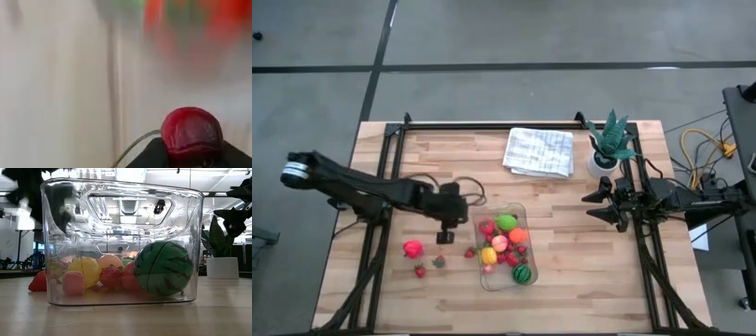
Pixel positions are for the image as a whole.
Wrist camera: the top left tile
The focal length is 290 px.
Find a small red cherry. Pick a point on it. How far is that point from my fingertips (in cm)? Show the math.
Where the fingertips would meet: at (188, 151), depth ≈ 11.0 cm
Small red cherry: at (191, 138), depth ≈ 9.4 cm
Ahead = object depth - fingertip depth = 9.4 - 11.0 = -1.6 cm
Right of the fingertips ≈ 0.0 cm
Down from the fingertips ≈ -0.7 cm
Distance = √(ahead² + right² + down²) = √((-1.6)² + 0.0² + (-0.7)²) = 1.7 cm
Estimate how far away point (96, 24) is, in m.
0.188
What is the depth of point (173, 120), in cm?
10.0
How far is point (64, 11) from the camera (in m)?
0.190
